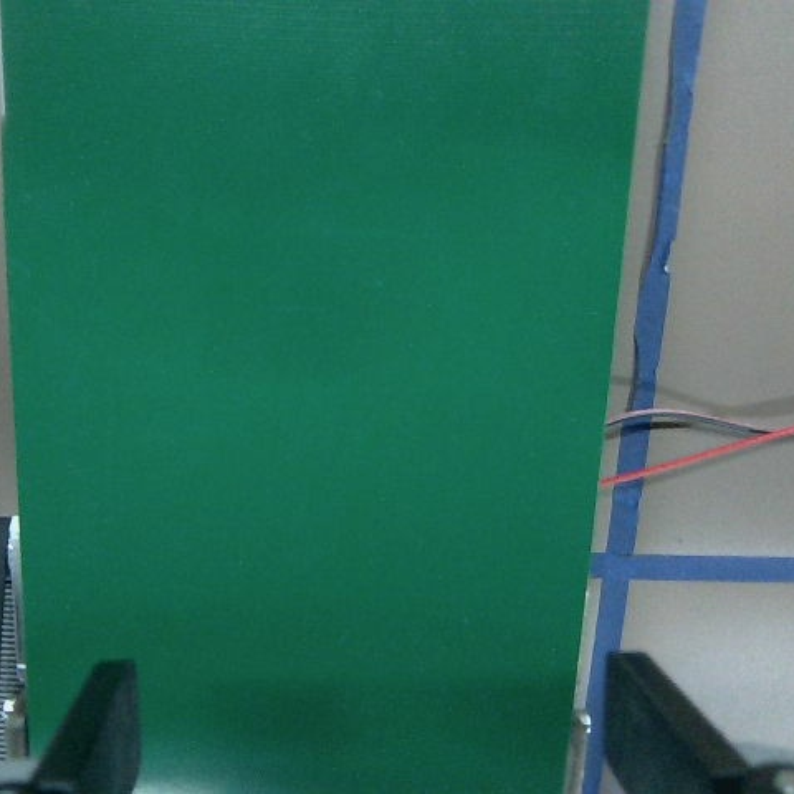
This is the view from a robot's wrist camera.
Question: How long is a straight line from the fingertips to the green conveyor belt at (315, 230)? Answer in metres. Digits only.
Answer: 0.102

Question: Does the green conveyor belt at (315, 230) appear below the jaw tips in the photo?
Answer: no

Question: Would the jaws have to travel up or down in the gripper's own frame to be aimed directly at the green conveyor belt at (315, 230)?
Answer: up

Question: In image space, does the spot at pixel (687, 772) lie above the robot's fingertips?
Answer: no

